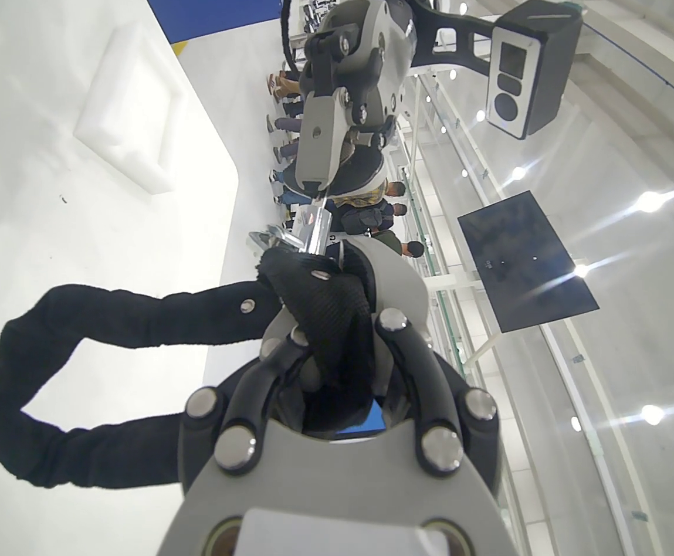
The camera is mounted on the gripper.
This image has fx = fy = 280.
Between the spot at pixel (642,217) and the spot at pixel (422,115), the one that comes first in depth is the spot at pixel (642,217).
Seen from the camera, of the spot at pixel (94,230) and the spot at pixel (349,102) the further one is the spot at pixel (94,230).
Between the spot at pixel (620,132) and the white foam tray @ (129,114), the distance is 3.91m.
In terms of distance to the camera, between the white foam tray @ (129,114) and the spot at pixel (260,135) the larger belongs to the spot at pixel (260,135).
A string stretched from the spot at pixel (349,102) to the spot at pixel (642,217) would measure 3.61m.
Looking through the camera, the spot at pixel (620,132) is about 2.46m away.
